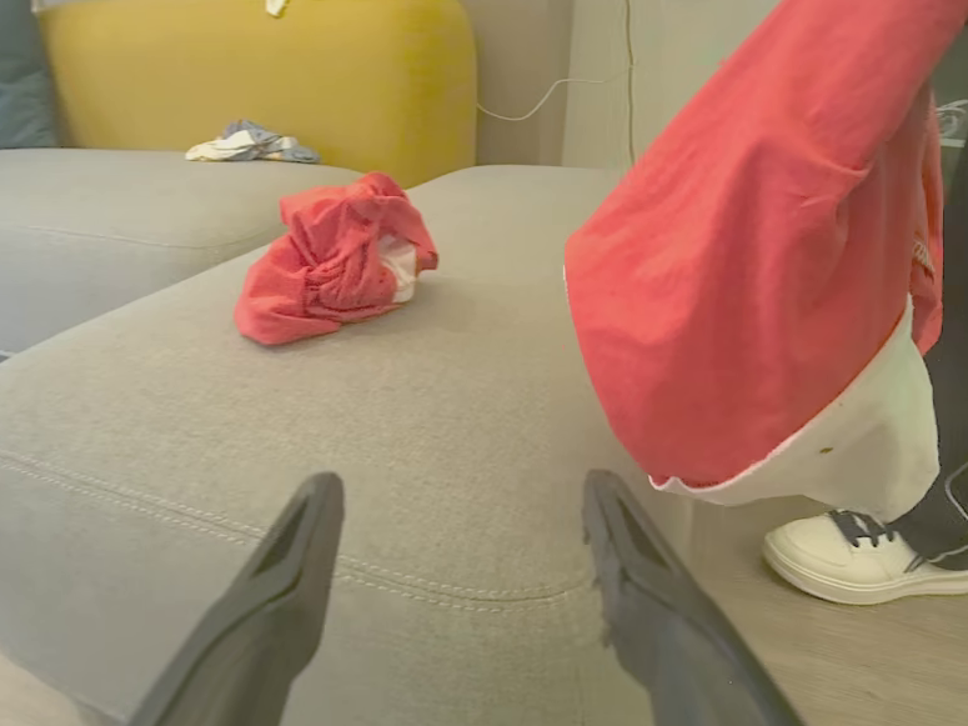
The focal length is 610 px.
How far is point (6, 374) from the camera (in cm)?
45.6
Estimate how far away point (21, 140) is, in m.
1.36
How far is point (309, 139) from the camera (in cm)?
126.0
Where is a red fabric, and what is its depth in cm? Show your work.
Position in the image: (320, 283)
Edges: (243, 288), (423, 223)
Size in pixels = √((423 − 243)² + (288 − 223)²) = 191 px
Physical size ≈ 14.2 cm
Depth = focal length × physical size ÷ size in pixels = 610 × 14.2 ÷ 191 = 45.4 cm
